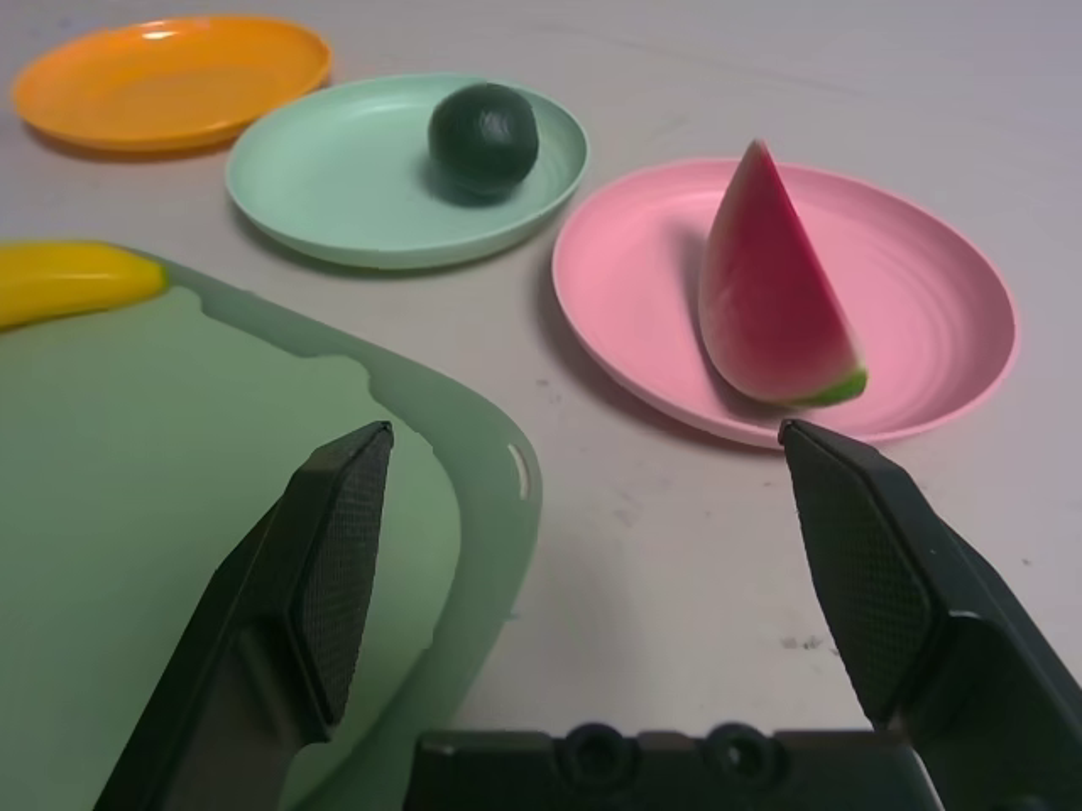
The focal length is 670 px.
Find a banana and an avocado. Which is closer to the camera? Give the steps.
Banana: pixel (51, 279), depth ≈ 28.6 cm
Avocado: pixel (482, 127), depth ≈ 33.5 cm
Comparison: 28.6 < 33.5
Closer: banana
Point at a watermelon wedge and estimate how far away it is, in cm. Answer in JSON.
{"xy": [780, 342], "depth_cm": 23.2}
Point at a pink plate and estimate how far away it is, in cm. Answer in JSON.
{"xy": [930, 308], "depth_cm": 29.9}
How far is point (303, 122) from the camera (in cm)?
40.1
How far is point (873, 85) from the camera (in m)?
0.469
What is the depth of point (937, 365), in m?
0.276
